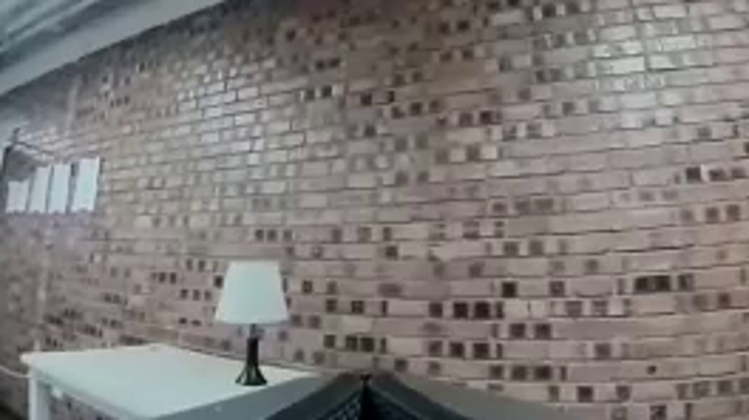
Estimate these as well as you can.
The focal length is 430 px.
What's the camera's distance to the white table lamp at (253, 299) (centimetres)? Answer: 117.1
